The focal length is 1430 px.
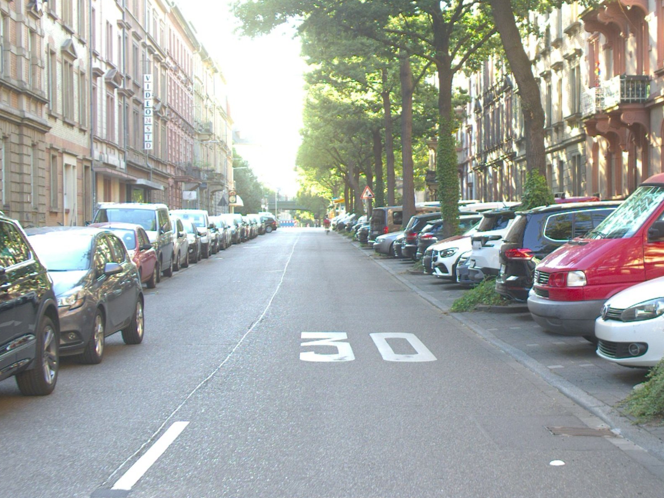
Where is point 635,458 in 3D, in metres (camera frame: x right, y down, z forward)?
(2.01, 1.38, 9.45)

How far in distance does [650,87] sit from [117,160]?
27.7 m

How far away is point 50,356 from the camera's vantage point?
12.4m

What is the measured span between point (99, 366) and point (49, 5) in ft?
111

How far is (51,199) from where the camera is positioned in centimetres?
4823

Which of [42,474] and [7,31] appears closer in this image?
[42,474]

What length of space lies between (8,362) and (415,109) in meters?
53.3

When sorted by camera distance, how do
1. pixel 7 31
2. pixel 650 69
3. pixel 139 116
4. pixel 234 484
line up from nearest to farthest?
pixel 234 484 → pixel 7 31 → pixel 650 69 → pixel 139 116

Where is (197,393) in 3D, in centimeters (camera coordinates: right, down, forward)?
(-122, 131, 1301)

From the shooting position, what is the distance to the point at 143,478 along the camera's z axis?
865cm

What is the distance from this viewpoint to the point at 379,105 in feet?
221

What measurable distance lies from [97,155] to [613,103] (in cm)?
2109

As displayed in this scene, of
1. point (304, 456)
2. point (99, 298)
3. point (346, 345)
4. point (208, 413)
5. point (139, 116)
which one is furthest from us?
point (139, 116)

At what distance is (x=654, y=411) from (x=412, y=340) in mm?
7682

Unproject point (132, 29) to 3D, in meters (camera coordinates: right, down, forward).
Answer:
(-9.79, -10.74, 70.40)

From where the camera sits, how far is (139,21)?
72830mm

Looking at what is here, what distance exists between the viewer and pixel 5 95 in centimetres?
4203

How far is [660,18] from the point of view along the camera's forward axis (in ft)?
144

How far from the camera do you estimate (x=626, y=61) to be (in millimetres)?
50064

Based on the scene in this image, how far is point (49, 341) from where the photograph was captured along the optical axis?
12.4 m

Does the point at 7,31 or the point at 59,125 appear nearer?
the point at 7,31

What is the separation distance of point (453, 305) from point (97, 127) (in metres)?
35.7
